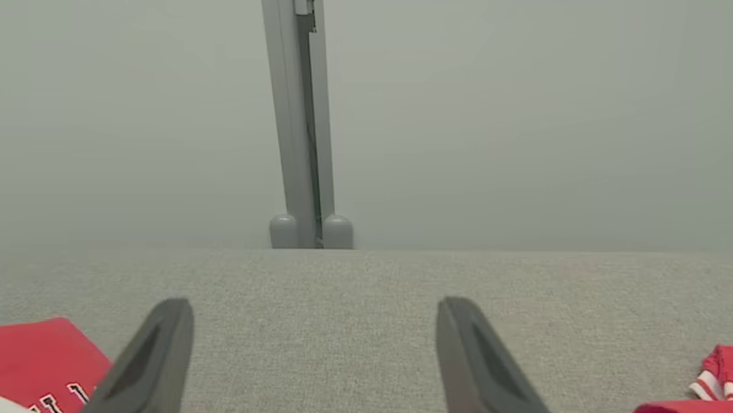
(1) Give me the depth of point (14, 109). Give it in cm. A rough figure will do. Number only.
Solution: 76
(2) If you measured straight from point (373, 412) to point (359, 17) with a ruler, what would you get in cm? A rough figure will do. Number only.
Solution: 50
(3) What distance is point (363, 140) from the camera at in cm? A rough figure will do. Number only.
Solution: 75
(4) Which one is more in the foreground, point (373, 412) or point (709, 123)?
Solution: point (373, 412)
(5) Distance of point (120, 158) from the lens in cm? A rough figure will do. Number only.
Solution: 78
